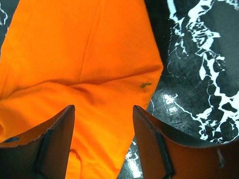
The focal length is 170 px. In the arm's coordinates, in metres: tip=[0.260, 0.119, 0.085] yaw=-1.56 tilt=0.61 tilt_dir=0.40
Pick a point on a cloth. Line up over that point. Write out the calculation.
Cloth: at (78, 48)
Spot straight below the gripper: (115, 90)
Error right in the image: about -0.050 m
Error up in the image: about 0.048 m
Image right, in the arm's axes = (cos(yaw), sin(yaw)) = (cos(-1.56), sin(-1.56)) = (0.011, -1.000)
Image up, in the arm's axes = (-sin(yaw), cos(yaw)) = (1.000, 0.011)
Move = error right * image right + error up * image up = -0.050 * (0.011, -1.000) + 0.048 * (1.000, 0.011) = (0.047, 0.051) m
Goal = tip + move = (0.260, 0.119) + (0.047, 0.051) = (0.307, 0.170) m
Length of the move = sqrt(0.047^2 + 0.051^2) = 0.069 m
Lined up before the move (within 0.02 m)? 0.069 >= 0.02, so no
